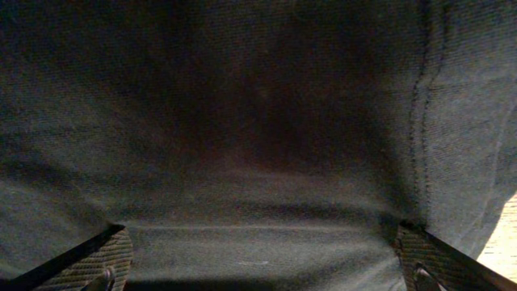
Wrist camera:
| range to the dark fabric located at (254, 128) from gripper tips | 44 millimeters. |
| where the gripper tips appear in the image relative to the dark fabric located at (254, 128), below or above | Below. |
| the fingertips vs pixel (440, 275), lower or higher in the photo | Higher. |
